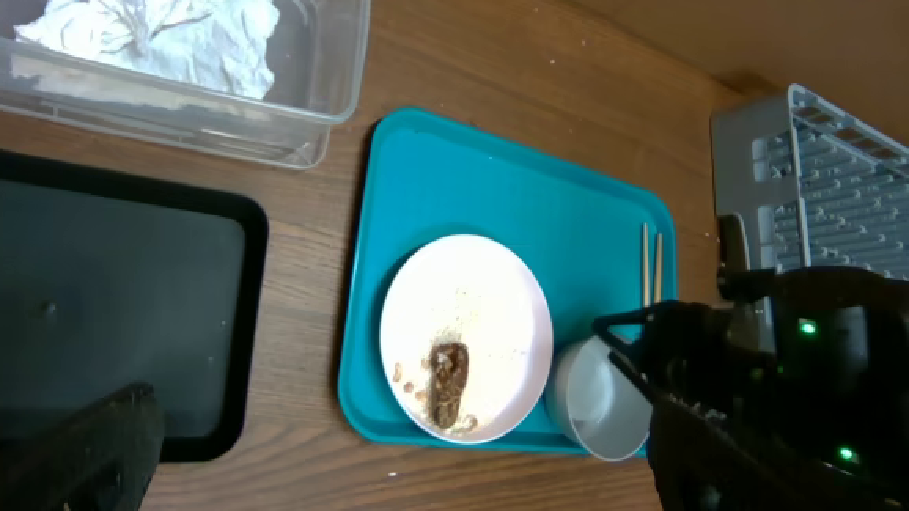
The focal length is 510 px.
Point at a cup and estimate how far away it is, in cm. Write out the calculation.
Location: (596, 403)
Endpoints: (560, 355), (632, 455)
Apparent size = √((632 − 560)² + (455 − 355)²) = 123 px
Actual size ≈ 11.7 cm
Depth = focal length × actual size ÷ apparent size = 510 × 11.7 ÷ 123 = 48.5 cm
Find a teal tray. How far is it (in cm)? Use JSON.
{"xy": [460, 181], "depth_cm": 51.9}
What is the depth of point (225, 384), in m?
0.382
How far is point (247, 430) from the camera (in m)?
0.386
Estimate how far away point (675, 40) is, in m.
0.697
